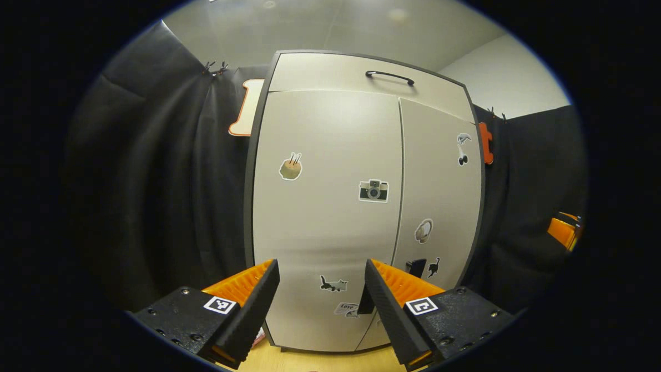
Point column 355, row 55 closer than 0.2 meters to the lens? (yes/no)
No.

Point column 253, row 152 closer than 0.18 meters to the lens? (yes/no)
No.

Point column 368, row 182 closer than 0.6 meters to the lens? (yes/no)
Yes.

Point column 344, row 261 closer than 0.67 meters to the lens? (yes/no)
Yes.

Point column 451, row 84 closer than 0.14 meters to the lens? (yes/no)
No.

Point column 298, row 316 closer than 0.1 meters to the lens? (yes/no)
No.

